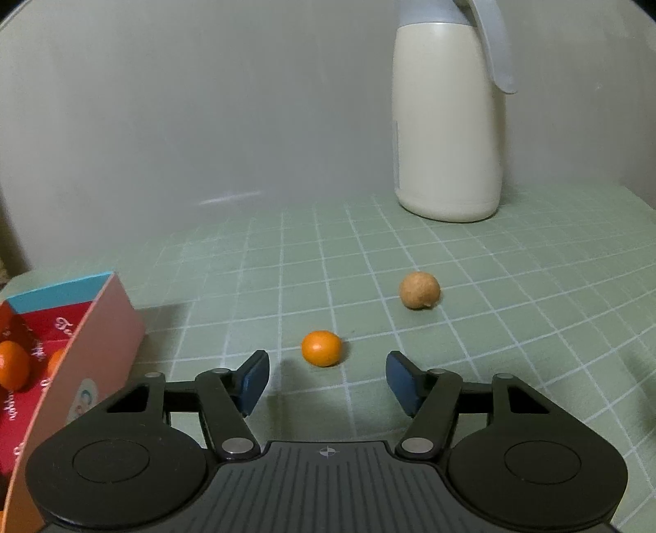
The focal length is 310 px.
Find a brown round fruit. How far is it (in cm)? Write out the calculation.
Pixel: (420, 290)
Edges: (418, 271), (421, 309)
Size in the image = √((421 − 418)² + (309 − 271)²) = 38 px
True size ≈ 2.6 cm
Depth = focal length × true size / size in the image = 310 × 2.6 / 38 = 21.2 cm
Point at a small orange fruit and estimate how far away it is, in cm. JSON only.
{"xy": [321, 348], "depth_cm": 17.0}
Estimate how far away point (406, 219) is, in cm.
32.7
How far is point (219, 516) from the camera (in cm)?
3.9
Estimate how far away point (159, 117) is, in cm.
33.2
